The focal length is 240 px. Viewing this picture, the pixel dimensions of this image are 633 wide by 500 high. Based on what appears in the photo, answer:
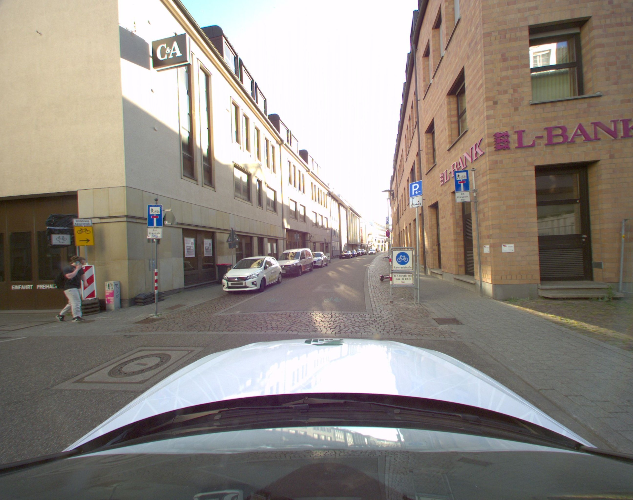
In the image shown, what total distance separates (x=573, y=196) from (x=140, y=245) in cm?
1386

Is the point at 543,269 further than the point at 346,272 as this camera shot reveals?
No

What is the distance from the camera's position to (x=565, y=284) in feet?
20.5

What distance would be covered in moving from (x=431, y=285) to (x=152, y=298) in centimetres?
1026

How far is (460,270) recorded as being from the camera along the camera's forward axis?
29.9 ft

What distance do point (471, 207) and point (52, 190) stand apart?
46.7 feet

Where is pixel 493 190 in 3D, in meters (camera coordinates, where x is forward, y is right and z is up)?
(6.55, 4.77, 1.59)

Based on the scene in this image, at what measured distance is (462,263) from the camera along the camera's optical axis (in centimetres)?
912

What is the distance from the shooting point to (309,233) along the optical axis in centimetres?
3108

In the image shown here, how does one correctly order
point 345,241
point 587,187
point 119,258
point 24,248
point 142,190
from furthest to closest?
point 345,241 → point 24,248 → point 142,190 → point 119,258 → point 587,187

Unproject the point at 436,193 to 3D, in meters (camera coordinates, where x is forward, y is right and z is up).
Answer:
(10.88, 5.29, 2.51)

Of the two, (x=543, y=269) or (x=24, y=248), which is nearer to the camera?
(x=543, y=269)

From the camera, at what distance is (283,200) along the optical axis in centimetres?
2301

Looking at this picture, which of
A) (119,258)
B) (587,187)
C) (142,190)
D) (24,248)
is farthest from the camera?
(24,248)

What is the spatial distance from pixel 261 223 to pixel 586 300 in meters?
16.8

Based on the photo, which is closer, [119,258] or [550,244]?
[550,244]

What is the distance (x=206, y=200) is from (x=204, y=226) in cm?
131

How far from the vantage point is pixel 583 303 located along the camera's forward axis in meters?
5.62

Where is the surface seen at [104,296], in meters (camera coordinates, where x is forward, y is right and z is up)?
(8.00, -7.29, -1.60)

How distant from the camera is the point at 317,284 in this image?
10.9 metres

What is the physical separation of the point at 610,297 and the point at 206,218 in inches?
575

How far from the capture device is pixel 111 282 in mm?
7749

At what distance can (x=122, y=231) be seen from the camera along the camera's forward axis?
7.92m
